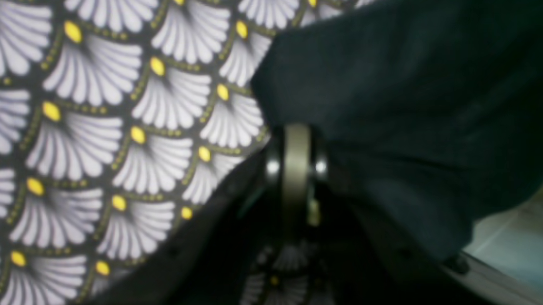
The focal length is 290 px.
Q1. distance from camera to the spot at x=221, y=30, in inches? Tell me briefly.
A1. From the viewpoint of this photo, the spot at x=221, y=30 is 4.8 inches away.

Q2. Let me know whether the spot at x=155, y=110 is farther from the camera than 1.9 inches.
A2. Yes.

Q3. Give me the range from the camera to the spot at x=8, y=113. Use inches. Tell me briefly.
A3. The range from the camera to the spot at x=8, y=113 is 3.9 inches.

